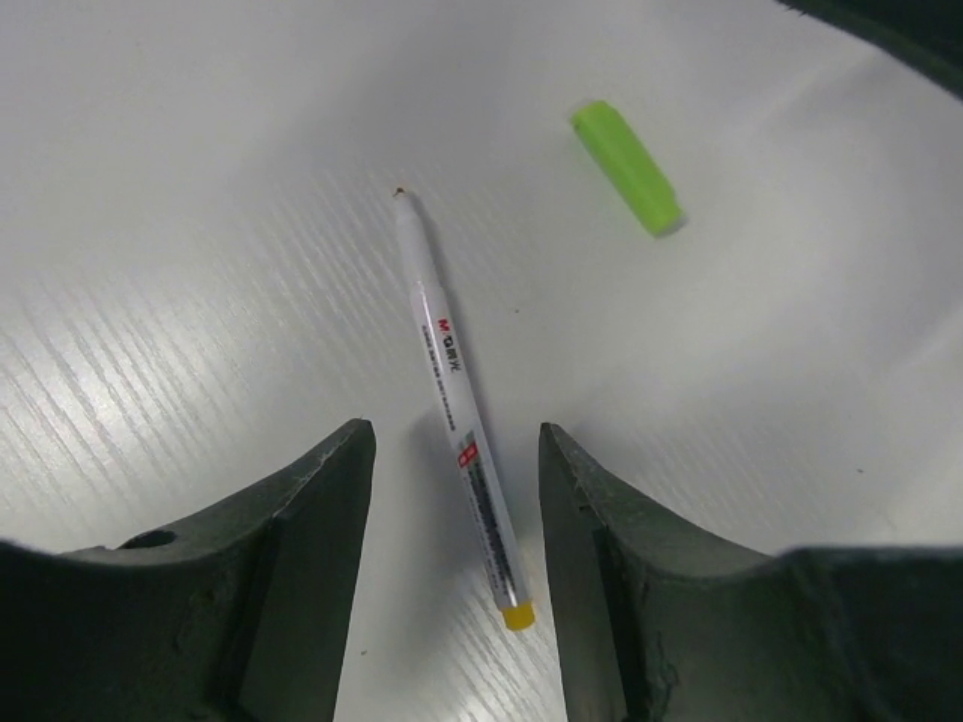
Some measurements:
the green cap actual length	44 mm
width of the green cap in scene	13 mm
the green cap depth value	171 mm
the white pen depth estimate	170 mm
